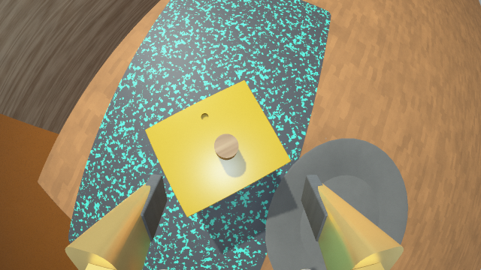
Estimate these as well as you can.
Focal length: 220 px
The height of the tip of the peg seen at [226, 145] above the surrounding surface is 0.8 in.
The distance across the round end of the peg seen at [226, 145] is 0.8 in.
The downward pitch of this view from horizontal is 78 deg.
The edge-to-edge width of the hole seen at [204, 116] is 0.3 in.
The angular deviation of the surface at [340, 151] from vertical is 70 deg.
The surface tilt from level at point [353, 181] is 0 deg.
